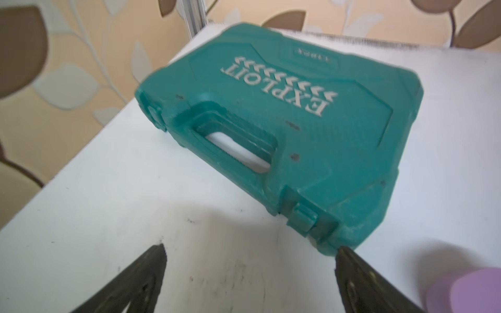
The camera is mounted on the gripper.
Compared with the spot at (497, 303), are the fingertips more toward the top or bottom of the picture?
top
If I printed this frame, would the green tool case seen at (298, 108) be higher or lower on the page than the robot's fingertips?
higher
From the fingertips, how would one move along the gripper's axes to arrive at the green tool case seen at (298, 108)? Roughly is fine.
0.04 meters to the right, 0.05 meters up, 0.09 meters forward
